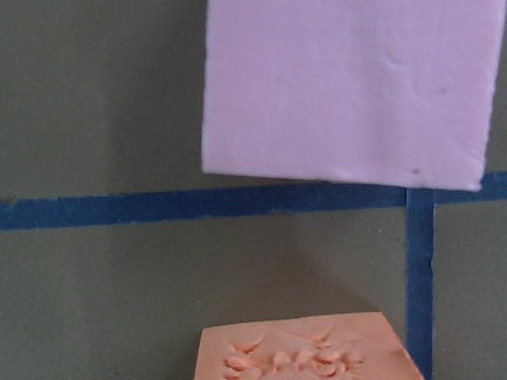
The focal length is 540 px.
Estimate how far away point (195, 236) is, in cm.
17.8
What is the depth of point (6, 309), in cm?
17.7
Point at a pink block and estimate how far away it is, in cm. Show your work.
Pixel: (355, 26)
Opposite edges: (207, 31), (501, 45)
Apparent size = sqrt((501 - 207)^2 + (45 - 31)^2) = 294 px
Physical size: about 6.2 cm
Distance = focal length * physical size / apparent size = 540 * 6.2 / 294 = 11.4 cm
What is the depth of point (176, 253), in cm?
17.8
